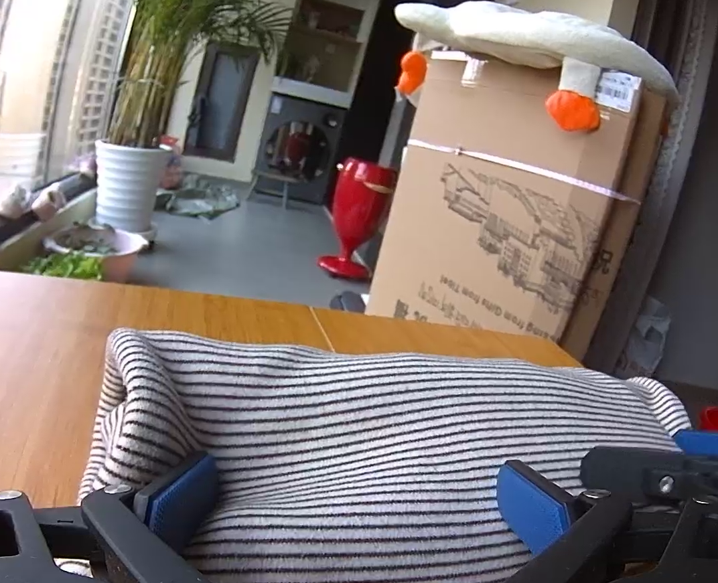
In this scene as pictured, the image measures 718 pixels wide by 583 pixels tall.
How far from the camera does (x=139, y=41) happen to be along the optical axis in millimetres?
1678

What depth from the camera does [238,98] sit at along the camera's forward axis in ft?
11.82

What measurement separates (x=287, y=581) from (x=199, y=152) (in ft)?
12.94

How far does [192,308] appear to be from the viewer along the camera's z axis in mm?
344

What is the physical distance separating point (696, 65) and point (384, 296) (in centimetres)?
110.7

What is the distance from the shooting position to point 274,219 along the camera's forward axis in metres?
3.02

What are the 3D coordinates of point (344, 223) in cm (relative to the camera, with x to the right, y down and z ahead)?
(-6.2, -29.9, 218.1)

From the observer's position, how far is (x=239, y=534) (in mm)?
112

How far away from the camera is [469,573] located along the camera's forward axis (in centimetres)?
11.6

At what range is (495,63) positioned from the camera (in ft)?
2.75

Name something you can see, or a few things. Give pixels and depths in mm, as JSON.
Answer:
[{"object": "red stool", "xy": [354, 218], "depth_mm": 2137}, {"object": "cream garment", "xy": [354, 426], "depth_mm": 149}, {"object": "tall cardboard box", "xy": [508, 225], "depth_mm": 838}, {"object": "plush goose", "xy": [528, 37], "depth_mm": 690}]

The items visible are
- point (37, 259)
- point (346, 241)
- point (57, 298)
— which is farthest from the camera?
point (346, 241)

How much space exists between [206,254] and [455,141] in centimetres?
144.2

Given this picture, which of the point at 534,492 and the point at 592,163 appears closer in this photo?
the point at 534,492

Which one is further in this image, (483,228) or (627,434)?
(483,228)

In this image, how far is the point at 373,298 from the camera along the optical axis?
1.14 m

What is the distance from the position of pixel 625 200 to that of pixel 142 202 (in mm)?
1698

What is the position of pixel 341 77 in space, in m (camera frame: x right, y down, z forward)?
(-0.140, -1.752, 3.844)
